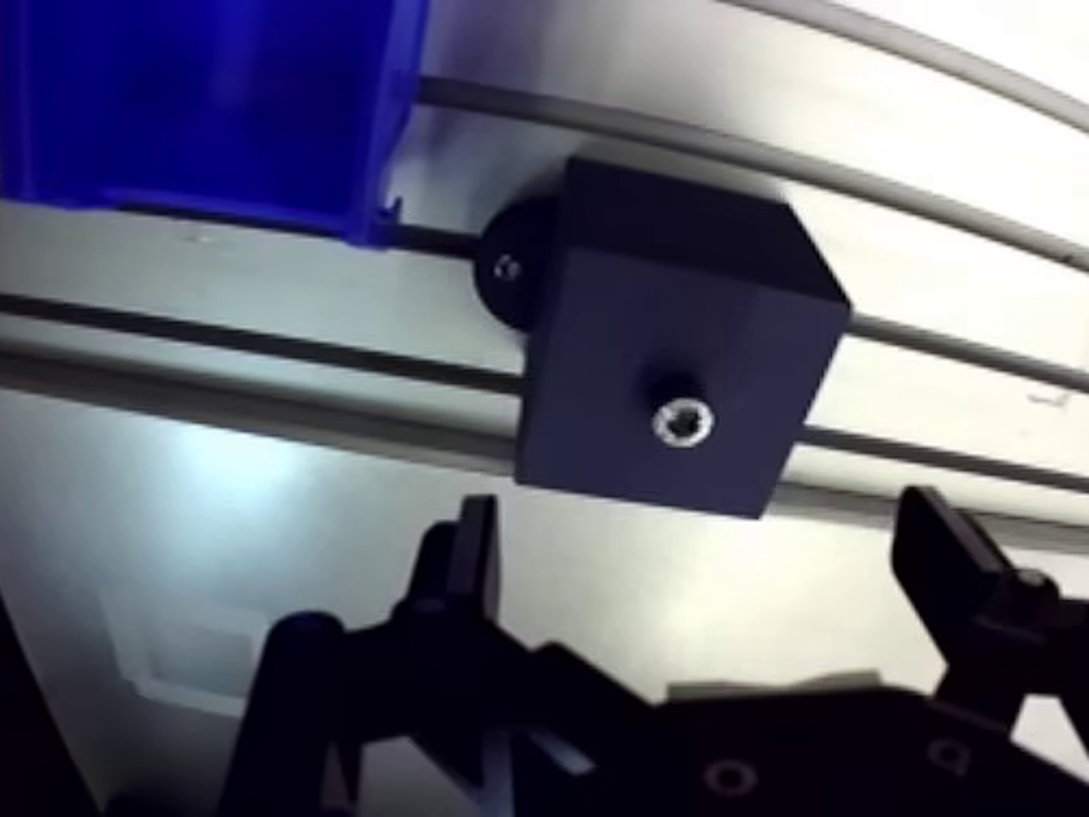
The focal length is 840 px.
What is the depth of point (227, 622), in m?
0.362
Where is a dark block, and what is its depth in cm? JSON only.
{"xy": [605, 283], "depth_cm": 19.9}
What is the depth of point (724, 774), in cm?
8.0
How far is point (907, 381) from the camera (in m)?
0.296
